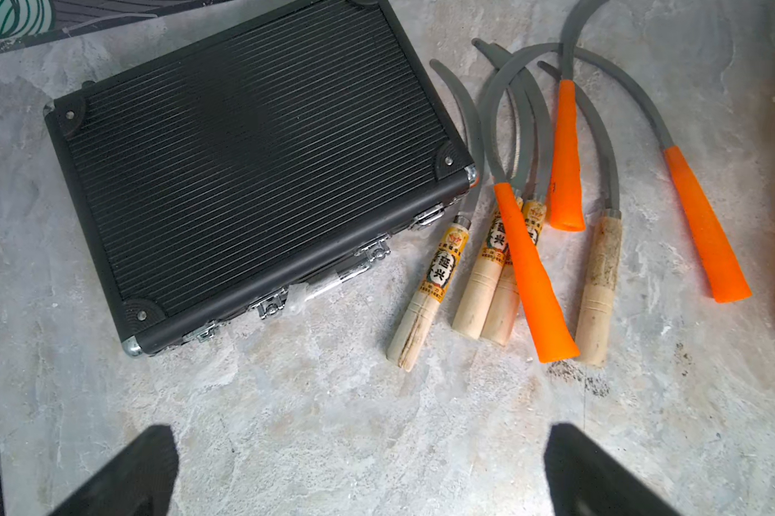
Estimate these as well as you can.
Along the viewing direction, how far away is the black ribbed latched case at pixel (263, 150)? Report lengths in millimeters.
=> About 300 mm.
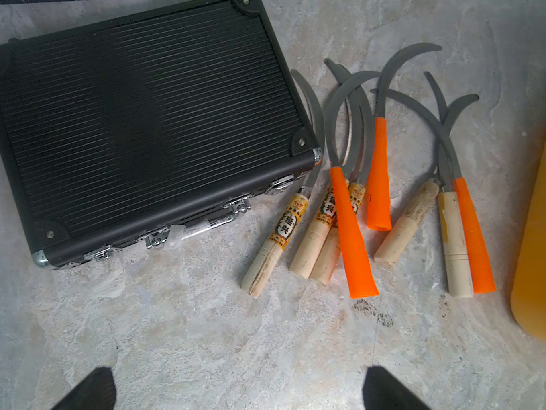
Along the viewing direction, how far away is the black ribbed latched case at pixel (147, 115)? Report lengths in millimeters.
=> About 268 mm.
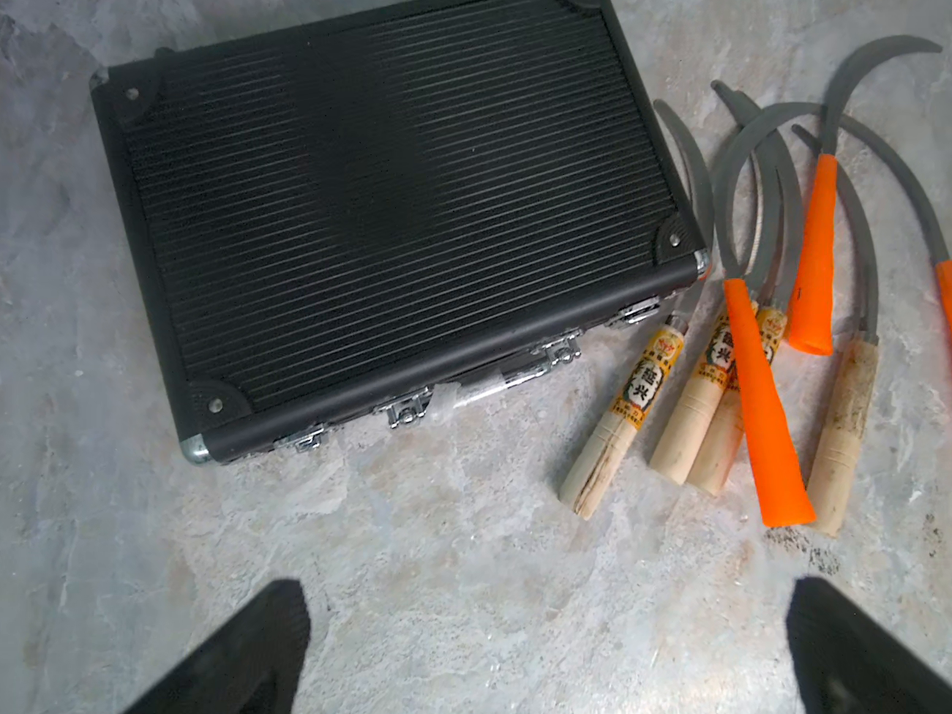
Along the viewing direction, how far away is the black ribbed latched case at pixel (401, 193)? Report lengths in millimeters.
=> About 271 mm.
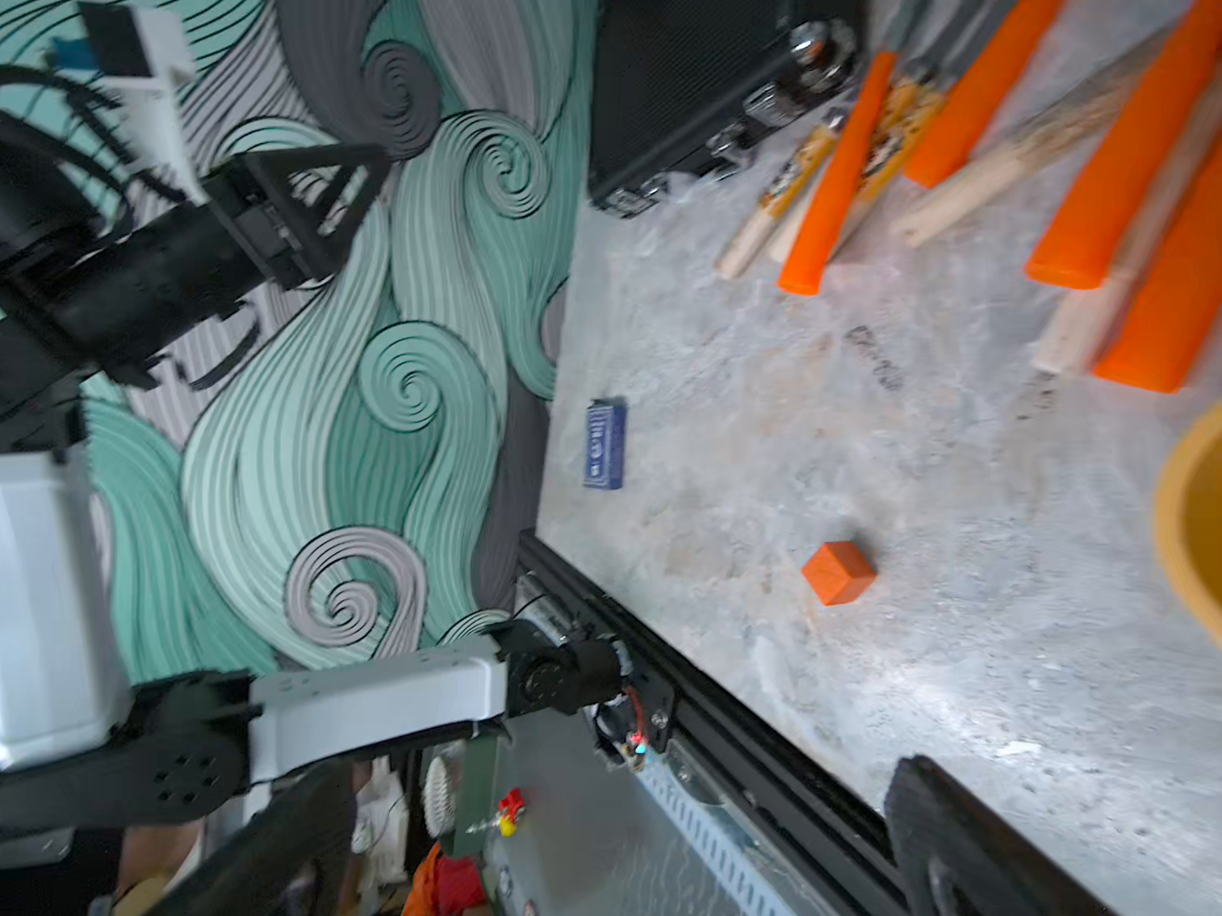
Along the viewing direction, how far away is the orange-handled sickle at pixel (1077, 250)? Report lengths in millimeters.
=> About 242 mm.
